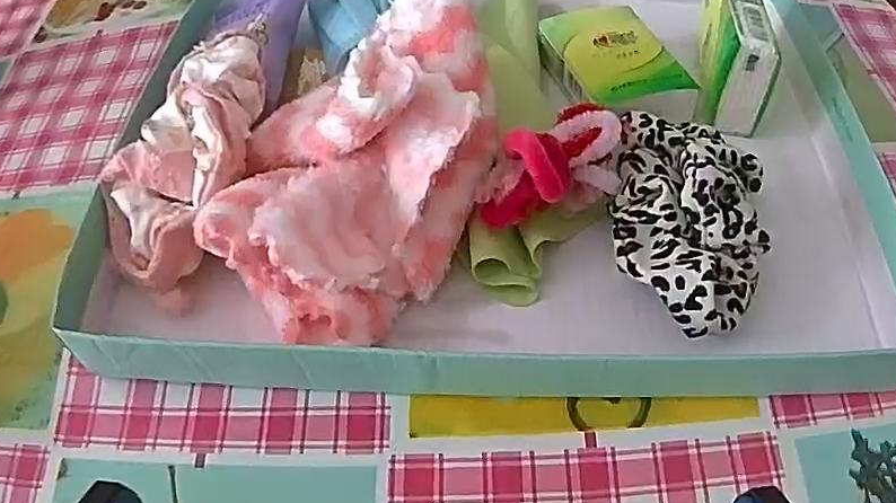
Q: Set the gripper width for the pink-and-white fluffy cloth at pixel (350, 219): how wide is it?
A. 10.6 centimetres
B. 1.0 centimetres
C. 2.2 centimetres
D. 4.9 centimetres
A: A
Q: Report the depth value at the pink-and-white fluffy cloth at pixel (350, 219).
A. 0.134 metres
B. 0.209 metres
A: B
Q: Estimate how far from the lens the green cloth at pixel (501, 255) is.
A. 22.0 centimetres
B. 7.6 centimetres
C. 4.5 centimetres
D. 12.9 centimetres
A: A
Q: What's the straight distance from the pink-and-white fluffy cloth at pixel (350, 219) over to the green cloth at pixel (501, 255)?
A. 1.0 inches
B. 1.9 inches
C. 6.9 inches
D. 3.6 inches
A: B
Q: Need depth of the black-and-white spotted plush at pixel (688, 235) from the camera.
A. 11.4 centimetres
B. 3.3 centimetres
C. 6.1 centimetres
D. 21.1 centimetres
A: D
